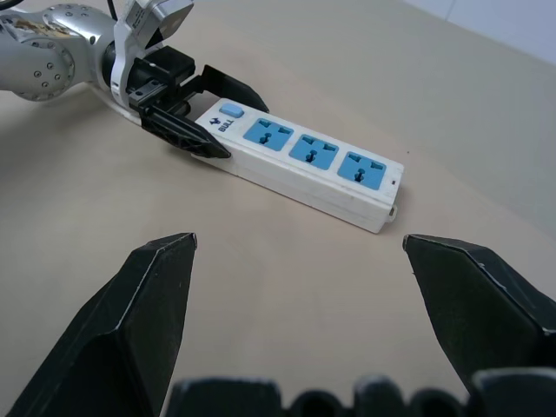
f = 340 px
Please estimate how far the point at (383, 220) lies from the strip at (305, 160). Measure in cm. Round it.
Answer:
about 8 cm
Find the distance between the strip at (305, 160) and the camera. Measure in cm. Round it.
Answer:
about 27 cm
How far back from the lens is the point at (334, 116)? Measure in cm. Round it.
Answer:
about 38 cm
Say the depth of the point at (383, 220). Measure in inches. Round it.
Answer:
about 10 in
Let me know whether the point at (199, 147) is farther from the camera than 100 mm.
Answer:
yes
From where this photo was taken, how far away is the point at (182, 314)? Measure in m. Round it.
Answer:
about 0.09 m
